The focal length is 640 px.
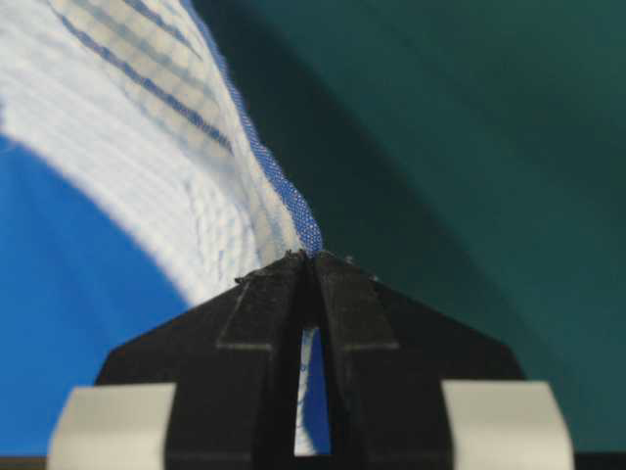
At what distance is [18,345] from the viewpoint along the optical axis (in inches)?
16.15

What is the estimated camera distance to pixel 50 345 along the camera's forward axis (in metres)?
0.413

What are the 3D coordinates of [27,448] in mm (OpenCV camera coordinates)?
(-168, 122, 379)

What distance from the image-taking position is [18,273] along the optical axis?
0.435m

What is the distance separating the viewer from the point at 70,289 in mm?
436

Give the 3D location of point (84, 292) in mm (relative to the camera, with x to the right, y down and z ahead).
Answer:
(-154, 33, 436)

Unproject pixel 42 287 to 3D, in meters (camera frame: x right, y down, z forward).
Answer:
(-0.181, 0.029, 0.433)

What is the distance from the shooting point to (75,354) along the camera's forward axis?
413mm

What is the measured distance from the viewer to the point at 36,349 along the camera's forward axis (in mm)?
411

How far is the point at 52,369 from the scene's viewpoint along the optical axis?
0.405m

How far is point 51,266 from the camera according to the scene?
0.442 m

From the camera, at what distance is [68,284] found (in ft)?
1.434
